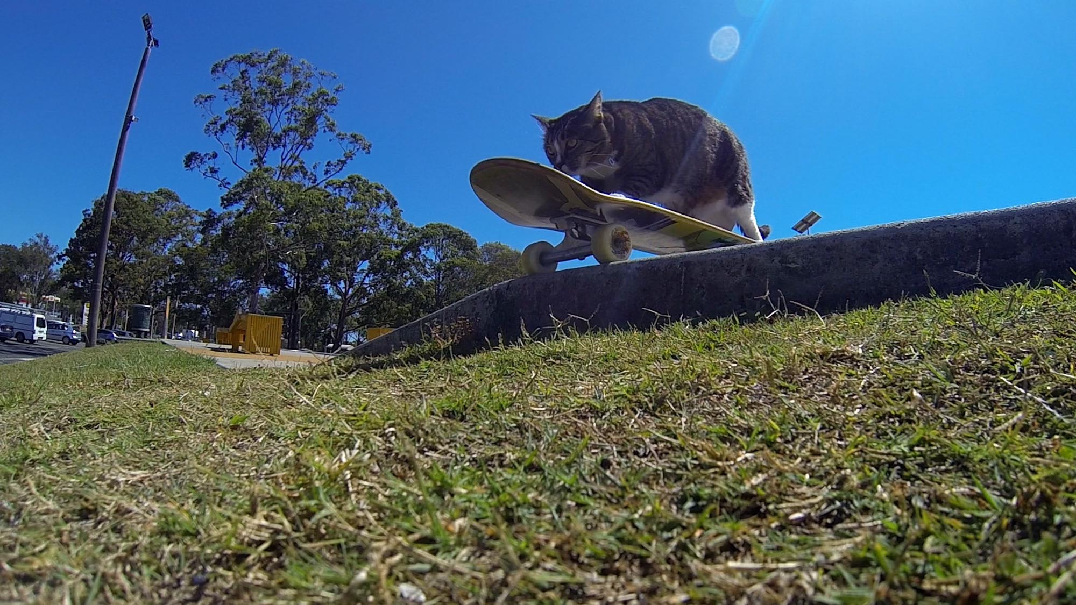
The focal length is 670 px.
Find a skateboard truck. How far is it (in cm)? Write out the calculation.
Location: (578, 246)
Edges: (522, 257), (630, 236)
Size in the image = √((630 − 522)² + (257 − 236)²) = 110 px
Actual size ≈ 22.7 cm
Distance = focal length × actual size / size in the image = 670 × 22.7 / 110 = 138.3 cm
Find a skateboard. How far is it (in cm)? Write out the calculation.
Location: (584, 215)
Edges: (472, 187), (752, 241)
Size in the image = √((752 − 472)² + (241 − 187)²) = 285 px
Actual size ≈ 58.2 cm
Distance = focal length × actual size / size in the image = 670 × 58.2 / 285 = 136.8 cm
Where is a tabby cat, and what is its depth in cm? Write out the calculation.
Location: (656, 157)
Edges: (531, 114), (753, 194)
Size in the image = √((753 − 531)² + (194 − 114)²) = 236 px
Actual size ≈ 52.9 cm
Distance = focal length × actual size / size in the image = 670 × 52.9 / 236 = 150.2 cm
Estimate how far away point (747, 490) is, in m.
0.613
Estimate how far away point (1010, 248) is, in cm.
97.8
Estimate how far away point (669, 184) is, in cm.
150.3
